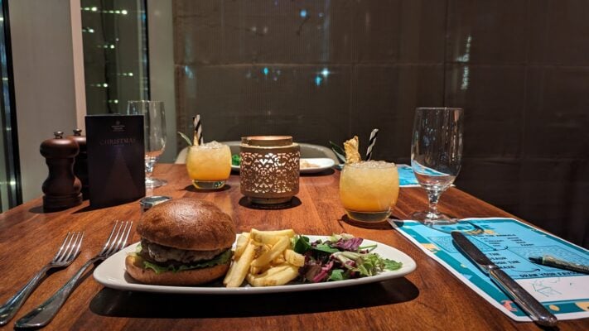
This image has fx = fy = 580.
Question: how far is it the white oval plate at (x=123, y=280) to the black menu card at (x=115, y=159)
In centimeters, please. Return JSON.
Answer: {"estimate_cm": 42.8}

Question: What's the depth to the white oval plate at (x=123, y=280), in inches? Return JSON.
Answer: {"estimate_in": 21.9}

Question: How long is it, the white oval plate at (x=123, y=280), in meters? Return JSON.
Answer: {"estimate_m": 0.311}

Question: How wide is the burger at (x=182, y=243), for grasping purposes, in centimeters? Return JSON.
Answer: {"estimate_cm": 11.5}

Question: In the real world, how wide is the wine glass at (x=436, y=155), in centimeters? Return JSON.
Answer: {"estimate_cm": 7.4}

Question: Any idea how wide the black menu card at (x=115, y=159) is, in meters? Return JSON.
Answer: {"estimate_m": 0.092}

